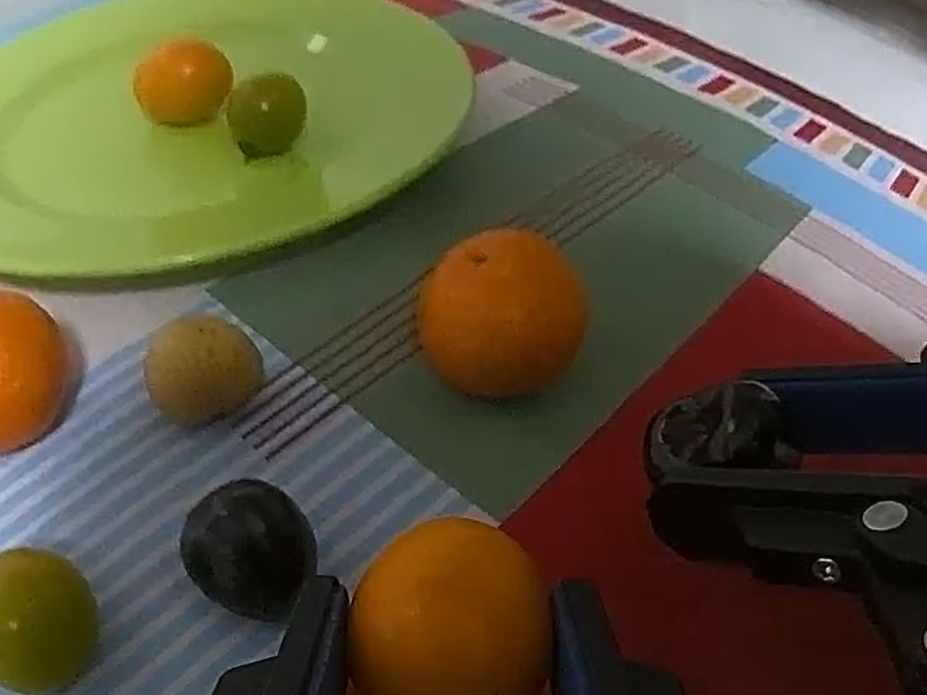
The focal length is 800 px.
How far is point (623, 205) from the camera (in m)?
0.260
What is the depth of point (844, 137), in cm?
31.6
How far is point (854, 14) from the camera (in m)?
0.453
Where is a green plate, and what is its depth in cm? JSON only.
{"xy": [33, 167], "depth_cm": 25.1}
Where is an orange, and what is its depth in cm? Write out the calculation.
Location: (453, 608)
Edge pixels: (350, 630), (549, 630)
Size in pixels = 549 - 350 = 199 px
True size ~ 2.8 cm
Depth = focal length * true size / size in pixels = 800 * 2.8 / 199 = 11.3 cm
